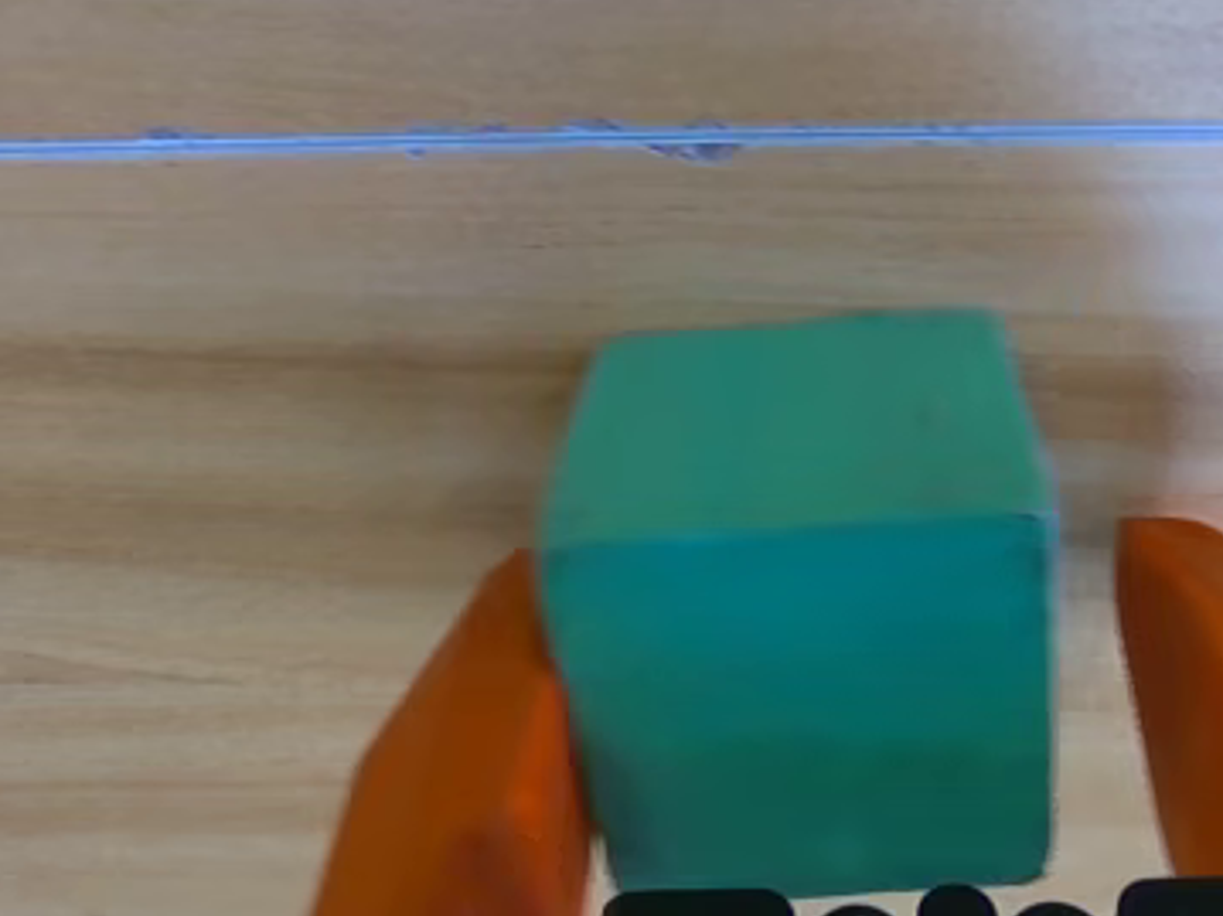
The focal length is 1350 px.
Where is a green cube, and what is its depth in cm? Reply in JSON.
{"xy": [798, 543], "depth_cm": 10.2}
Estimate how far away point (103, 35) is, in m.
0.123
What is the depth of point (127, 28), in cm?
12.3
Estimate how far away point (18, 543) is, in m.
0.153
